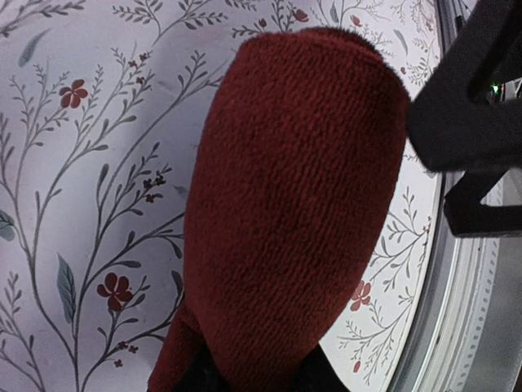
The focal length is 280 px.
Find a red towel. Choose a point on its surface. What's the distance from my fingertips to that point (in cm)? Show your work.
Where the fingertips would meet: at (259, 332), depth ~ 9.4 cm
Red towel: at (299, 154), depth ~ 5.6 cm
Forward = object depth - fingertip depth = 5.6 - 9.4 = -3.8 cm
Right of the fingertips ~ 0.8 cm
Down from the fingertips ~ -5.9 cm
Distance = sqrt(forward**2 + right**2 + down**2) = sqrt((-3.8)**2 + 0.8**2 + (-5.9)**2) = 7.1 cm
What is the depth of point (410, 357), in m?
0.18
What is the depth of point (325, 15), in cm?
16.7
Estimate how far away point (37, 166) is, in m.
0.09
